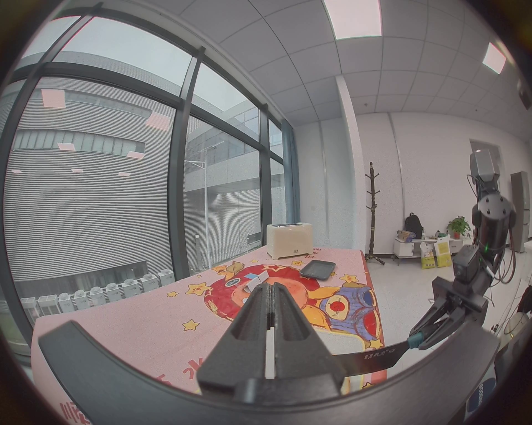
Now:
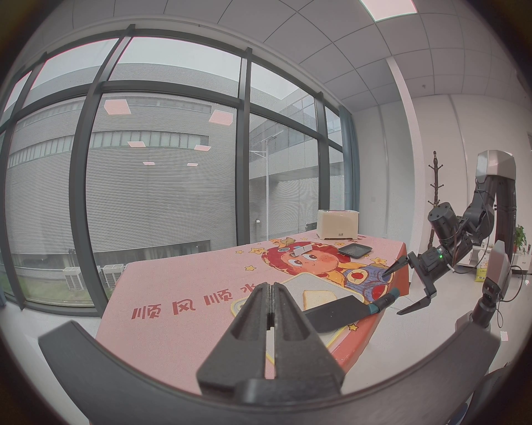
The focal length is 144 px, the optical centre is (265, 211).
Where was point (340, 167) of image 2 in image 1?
[280, 179]
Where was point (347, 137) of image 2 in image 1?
[287, 150]
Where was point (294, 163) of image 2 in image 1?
[235, 174]
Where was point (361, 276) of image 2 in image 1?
[341, 305]
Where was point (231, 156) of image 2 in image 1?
[163, 163]
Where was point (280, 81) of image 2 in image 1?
[227, 88]
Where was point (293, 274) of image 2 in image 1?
hidden
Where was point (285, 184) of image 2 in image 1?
[224, 196]
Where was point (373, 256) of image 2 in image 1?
[341, 274]
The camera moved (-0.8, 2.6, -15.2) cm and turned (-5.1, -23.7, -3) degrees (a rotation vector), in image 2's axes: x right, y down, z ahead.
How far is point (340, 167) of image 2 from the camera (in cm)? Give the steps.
Same point in image 1: (280, 179)
Lens distortion: too large to triangulate
Depth by eye ~ 254.6 cm
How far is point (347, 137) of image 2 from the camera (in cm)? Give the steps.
Same point in image 1: (287, 150)
Lens distortion: too large to triangulate
Depth by eye ~ 237.0 cm
